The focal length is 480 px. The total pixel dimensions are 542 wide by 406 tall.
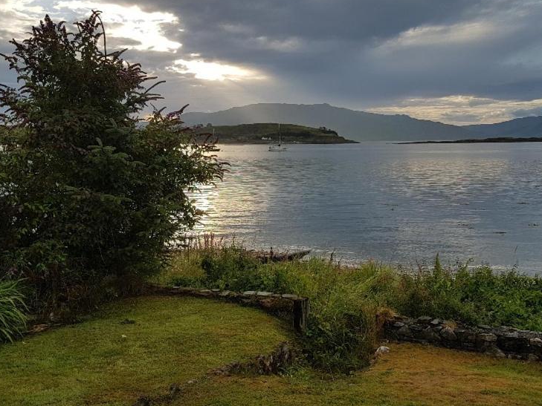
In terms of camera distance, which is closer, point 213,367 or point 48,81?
point 213,367

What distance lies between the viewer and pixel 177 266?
15678mm

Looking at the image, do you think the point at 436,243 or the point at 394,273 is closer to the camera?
the point at 394,273

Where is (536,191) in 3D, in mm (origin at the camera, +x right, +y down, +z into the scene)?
(30858, -1276, 53628)

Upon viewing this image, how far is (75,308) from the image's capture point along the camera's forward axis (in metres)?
10.4

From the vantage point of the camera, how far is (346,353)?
889 cm

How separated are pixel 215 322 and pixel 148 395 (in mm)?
3085

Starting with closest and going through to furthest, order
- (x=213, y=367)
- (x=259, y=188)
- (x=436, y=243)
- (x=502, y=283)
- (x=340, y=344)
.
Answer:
(x=213, y=367) → (x=340, y=344) → (x=502, y=283) → (x=436, y=243) → (x=259, y=188)

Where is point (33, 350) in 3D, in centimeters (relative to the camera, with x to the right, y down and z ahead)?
(-388, 243, 824)

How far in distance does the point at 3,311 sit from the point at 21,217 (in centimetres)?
276

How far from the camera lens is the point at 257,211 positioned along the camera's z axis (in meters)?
43.5

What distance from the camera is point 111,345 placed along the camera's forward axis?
837 centimetres

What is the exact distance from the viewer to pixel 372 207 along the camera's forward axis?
44447 millimetres

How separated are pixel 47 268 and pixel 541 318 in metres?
11.4

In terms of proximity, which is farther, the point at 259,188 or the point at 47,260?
the point at 259,188

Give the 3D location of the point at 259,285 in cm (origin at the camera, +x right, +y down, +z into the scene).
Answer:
(-26, 202, 1179)

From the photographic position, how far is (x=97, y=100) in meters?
11.8

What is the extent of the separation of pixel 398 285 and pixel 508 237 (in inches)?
766

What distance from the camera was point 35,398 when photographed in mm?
6402

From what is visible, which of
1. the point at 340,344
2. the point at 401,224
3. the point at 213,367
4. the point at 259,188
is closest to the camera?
the point at 213,367

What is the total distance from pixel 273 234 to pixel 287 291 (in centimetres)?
2104

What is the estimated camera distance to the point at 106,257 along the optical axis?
37.9 ft

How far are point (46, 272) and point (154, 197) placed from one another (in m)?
2.76
